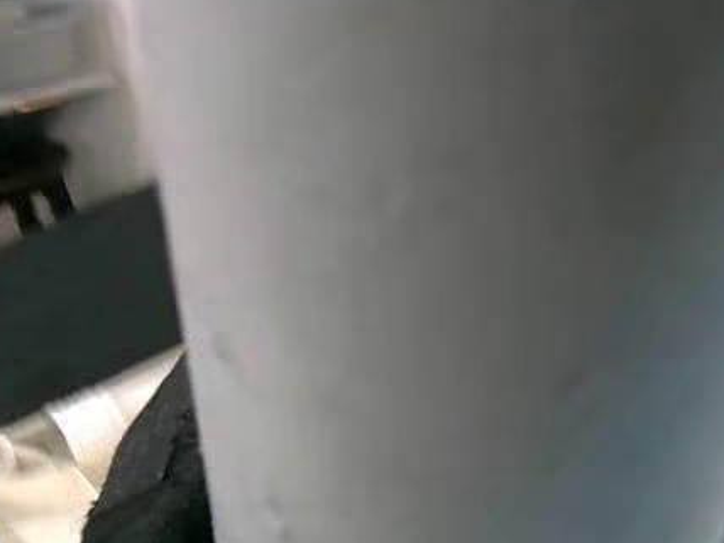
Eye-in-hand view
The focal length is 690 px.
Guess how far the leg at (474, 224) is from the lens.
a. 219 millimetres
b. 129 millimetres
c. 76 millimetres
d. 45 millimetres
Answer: d. 45 millimetres
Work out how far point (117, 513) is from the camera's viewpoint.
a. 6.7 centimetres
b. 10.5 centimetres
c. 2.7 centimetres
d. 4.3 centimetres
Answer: a. 6.7 centimetres
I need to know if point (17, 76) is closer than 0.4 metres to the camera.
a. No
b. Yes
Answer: a. No
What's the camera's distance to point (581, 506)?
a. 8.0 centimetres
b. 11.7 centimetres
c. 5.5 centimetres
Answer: c. 5.5 centimetres
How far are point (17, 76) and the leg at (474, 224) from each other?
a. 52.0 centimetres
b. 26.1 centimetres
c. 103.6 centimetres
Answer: c. 103.6 centimetres
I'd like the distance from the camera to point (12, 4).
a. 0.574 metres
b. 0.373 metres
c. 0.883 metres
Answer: c. 0.883 metres
